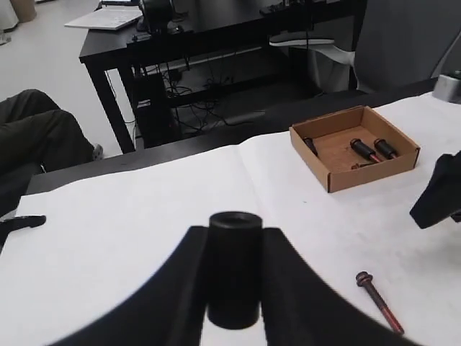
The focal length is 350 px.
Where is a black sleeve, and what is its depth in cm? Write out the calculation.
Position in the image: (235, 267)
Opposite edges: (230, 329), (234, 211)
Size in the image = √((234 − 230)² + (329 − 211)²) = 118 px
Physical size ≈ 3.6 cm
Depth = focal length × physical size / size in the image = 350 × 3.6 / 118 = 10.7 cm
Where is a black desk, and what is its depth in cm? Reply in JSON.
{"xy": [180, 43], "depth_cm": 135.6}
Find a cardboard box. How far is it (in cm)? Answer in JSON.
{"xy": [334, 150], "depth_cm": 64.1}
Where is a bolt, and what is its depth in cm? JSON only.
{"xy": [378, 300], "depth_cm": 40.4}
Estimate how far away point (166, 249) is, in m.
0.515
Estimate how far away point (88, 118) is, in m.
2.501
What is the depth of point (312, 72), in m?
2.192
